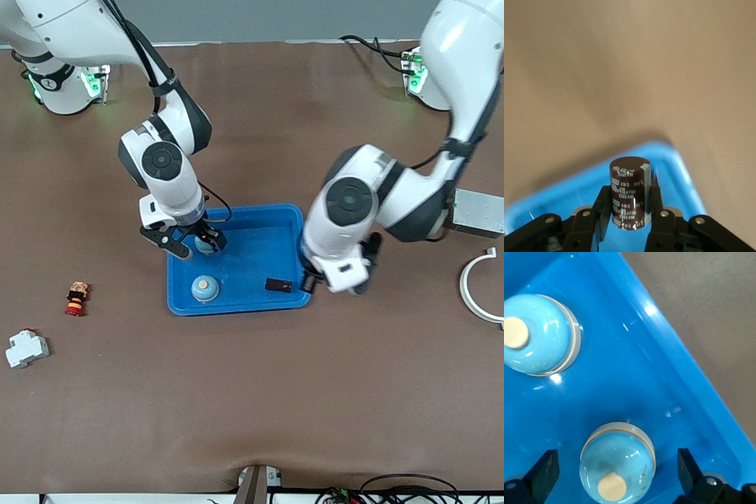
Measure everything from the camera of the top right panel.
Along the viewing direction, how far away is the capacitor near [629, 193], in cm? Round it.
13 centimetres.
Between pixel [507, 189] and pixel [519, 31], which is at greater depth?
Pixel [507, 189].
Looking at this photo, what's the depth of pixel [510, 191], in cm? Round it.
31 centimetres.
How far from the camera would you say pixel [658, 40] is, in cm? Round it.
25 centimetres.
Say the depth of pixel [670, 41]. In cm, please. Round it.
25 centimetres.
